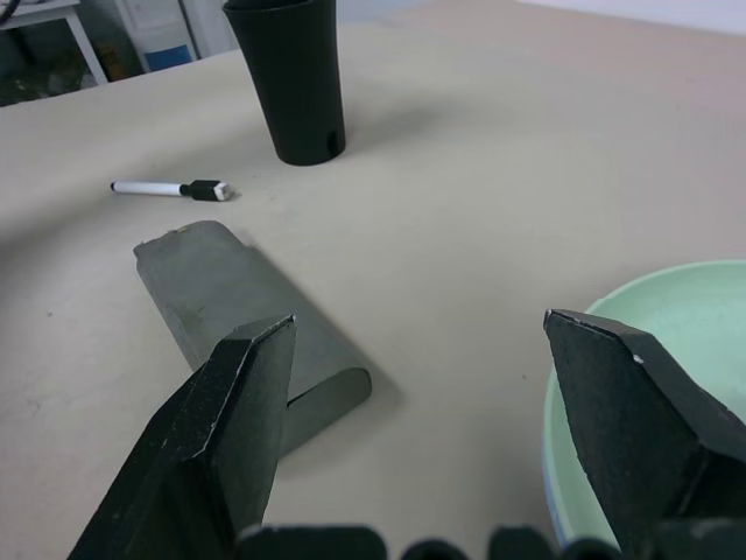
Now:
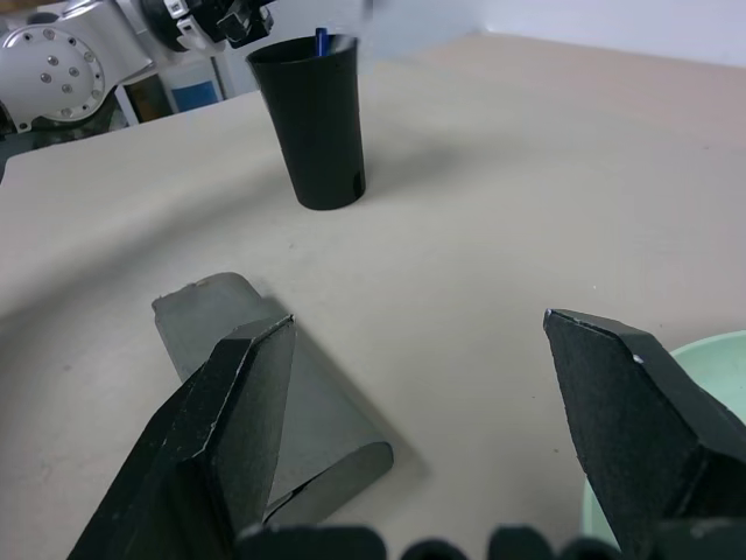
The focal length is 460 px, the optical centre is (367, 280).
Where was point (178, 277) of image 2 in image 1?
[158, 228]
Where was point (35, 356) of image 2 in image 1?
[15, 303]
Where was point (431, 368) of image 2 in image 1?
[407, 309]
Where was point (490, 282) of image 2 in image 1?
[464, 232]
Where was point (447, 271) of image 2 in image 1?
[423, 222]
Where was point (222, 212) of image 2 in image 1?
[200, 167]
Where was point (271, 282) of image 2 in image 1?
[252, 233]
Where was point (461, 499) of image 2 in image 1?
[433, 422]
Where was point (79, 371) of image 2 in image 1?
[61, 317]
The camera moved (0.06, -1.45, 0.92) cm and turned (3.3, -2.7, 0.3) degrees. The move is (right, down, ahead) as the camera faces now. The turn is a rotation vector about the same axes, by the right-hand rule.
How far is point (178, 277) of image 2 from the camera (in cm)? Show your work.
In image 1: (158, 228)
Lens distortion: small
With the camera's turn undone = (158, 228) rotated by (-3.3, 2.7, -0.3) degrees = (184, 256)
Parallax in y = 256 - 277 = -21 px
Pixels from centre = 256 - 280 = -24 px
Depth = (focal length * move down - pixels from centre * move ahead) / parallax = (460 * (-1.45) - (-24) * 0.92) / (-21) = (-667 - (-22.08)) / (-21) = -644.92 / (-21) = 30.7 cm
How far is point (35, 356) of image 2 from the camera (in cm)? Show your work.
In image 1: (15, 303)
Lens distortion: small
With the camera's turn undone = (15, 303) rotated by (-3.3, 2.7, -0.3) degrees = (47, 330)
Parallax in y = 330 - 356 = -26 px
Pixels from centre = 330 - 280 = 50 px
Depth = (focal length * move down - pixels from centre * move ahead) / parallax = (460 * (-1.45) - 50 * 0.92) / (-26) = (-667 - 46) / (-26) = -713 / (-26) = 27.4 cm
